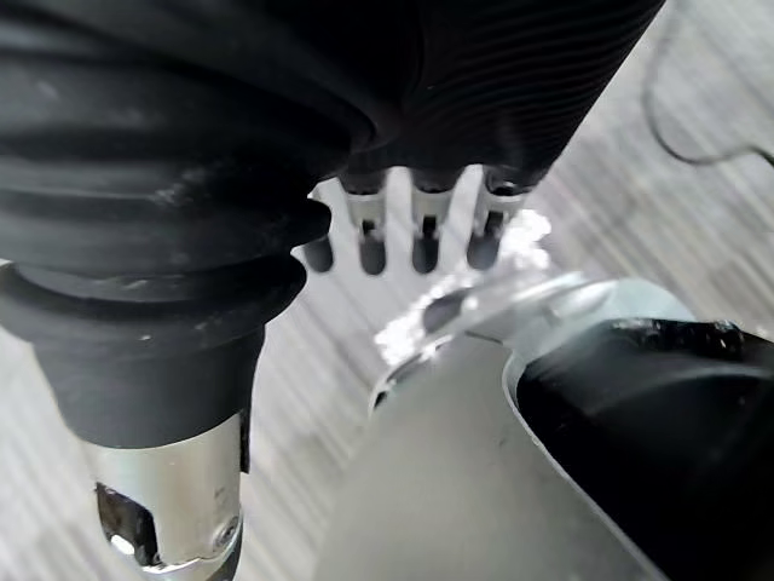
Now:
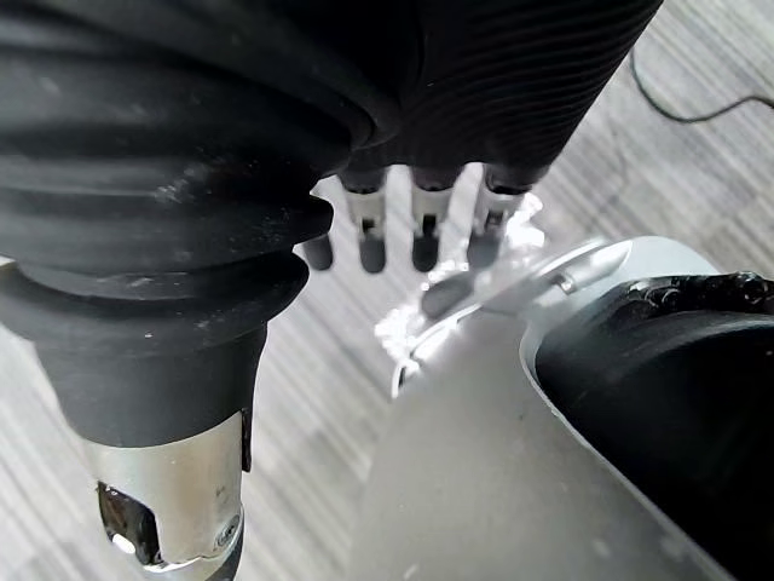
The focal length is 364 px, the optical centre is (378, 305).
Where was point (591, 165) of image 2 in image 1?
[602, 189]
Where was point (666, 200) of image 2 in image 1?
[675, 229]
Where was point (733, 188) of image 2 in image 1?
[745, 221]
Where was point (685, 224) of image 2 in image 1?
[692, 255]
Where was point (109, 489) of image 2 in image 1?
on the gripper
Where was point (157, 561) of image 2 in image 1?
on the gripper
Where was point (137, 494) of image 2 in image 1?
on the gripper
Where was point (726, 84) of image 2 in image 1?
[747, 114]
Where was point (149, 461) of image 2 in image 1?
on the gripper
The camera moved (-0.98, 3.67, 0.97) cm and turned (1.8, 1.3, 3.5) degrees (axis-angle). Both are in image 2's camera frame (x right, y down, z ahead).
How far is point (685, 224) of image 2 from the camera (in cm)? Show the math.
Same point in image 1: (692, 255)
Lens distortion: small
Without the rotation = (692, 255) rotated by (-1.8, -1.3, -3.5) degrees = (673, 249)
Disparity in y = 249 − 224 = 25 px
Pixels from centre = 249 − 305 = -56 px
Depth = (focal length × move down − pixels from centre × move ahead) / disparity = (364 × 3.67 − (-56) × 0.97) / 25 = (1335.88 − (-54.32)) / 25 = 1390.2 / 25 = 55.6 cm
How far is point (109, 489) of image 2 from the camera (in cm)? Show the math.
Same point in image 1: it moves with the camera, so can't triangulate
Estimated depth ≈ 7.0 cm
